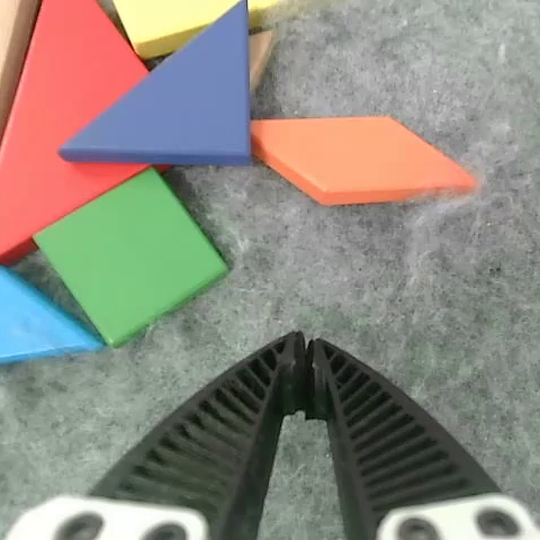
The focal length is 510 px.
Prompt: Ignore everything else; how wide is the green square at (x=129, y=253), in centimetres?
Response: Looks like 3.5 centimeters.

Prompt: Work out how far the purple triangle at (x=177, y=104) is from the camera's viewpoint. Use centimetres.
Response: Its depth is about 13.4 centimeters.

